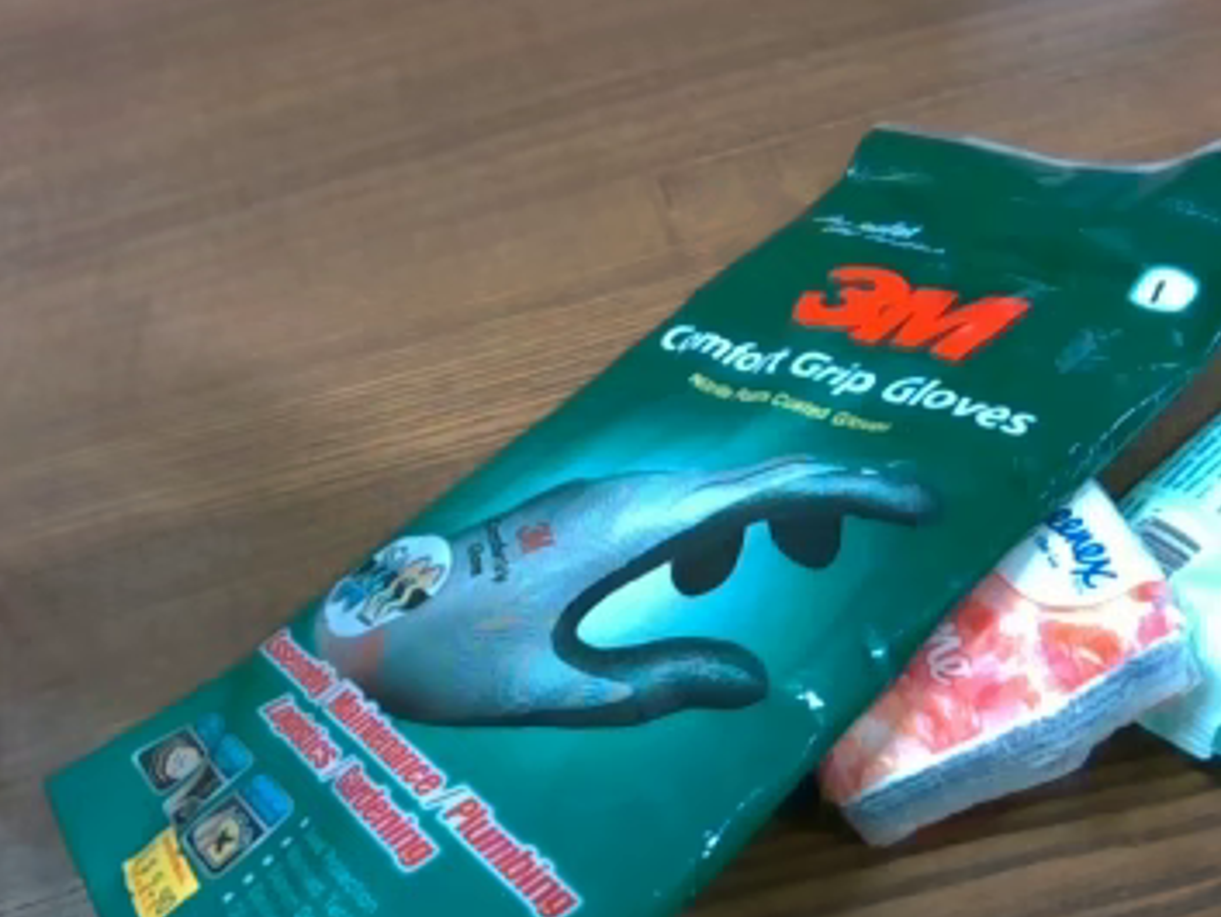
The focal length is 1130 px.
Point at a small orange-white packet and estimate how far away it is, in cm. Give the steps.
Pixel: (1025, 666)
Edge pixels: (863, 832), (1156, 568)
Size in pixels = √((1156 - 863)² + (832 - 568)²) = 394 px
Physical size ≈ 7.1 cm
Depth = focal length · physical size / size in pixels = 1130 · 7.1 / 394 = 20.4 cm
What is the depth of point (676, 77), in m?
0.391
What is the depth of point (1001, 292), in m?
0.263
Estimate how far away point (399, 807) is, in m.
0.197
